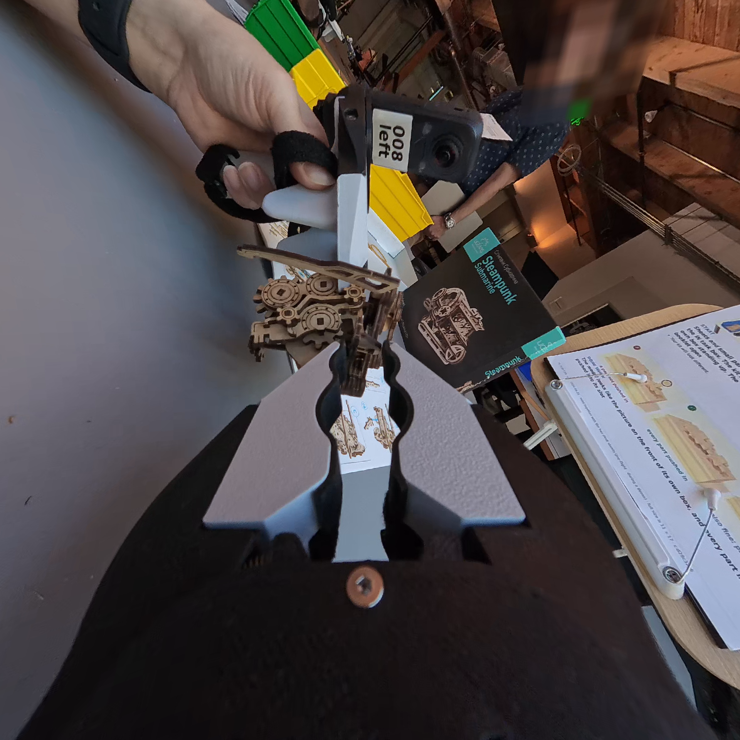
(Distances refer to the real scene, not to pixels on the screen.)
The straight-line distance between point (x=241, y=412) and point (x=290, y=426) is 0.7 in.
The estimated depth of point (x=624, y=459) from the camera is 12.4 in.
The estimated distance from point (x=639, y=249) to point (x=139, y=43) is 235.9 in.
From where the picture was taken, point (x=739, y=166) is about 128.4 in away.
The estimated depth of point (x=639, y=249) from the camera is 173.5 in.
